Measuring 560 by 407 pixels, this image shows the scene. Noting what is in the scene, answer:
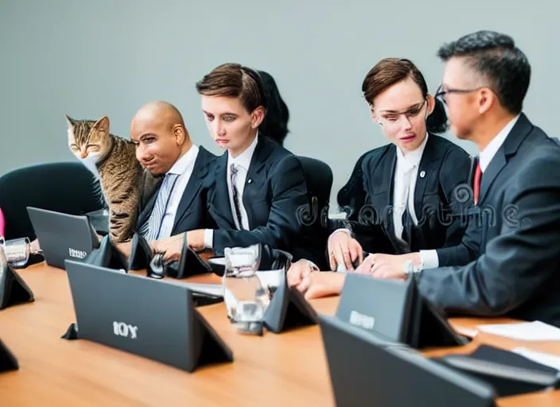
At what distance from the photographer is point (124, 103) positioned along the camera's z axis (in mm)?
4180

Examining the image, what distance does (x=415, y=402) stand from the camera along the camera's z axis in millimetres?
840

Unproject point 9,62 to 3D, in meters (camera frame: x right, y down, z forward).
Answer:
(-1.78, -0.93, 4.56)

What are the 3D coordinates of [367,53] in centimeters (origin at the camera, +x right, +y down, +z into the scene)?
(36, -62, 288)

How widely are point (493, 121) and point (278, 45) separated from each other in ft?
5.33

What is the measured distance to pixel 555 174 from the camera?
164cm

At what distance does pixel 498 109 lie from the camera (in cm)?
182

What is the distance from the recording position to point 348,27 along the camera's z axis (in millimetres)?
2941

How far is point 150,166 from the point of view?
283 centimetres

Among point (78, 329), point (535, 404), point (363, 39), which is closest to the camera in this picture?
point (535, 404)

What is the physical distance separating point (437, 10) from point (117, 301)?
5.89 feet

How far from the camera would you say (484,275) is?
162 centimetres

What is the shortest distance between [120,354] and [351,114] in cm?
180

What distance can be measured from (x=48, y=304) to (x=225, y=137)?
97 centimetres

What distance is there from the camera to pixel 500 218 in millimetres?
1725

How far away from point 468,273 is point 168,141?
149 cm

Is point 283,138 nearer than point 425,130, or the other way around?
point 425,130

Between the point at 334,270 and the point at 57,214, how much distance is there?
93 cm

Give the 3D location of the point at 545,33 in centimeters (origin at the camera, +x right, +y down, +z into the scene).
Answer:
(92, -59, 241)

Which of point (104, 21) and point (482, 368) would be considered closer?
point (482, 368)

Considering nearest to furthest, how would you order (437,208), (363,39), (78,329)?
(78,329) < (437,208) < (363,39)

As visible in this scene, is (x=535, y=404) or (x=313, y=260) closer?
(x=535, y=404)

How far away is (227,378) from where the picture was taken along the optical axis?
1318mm
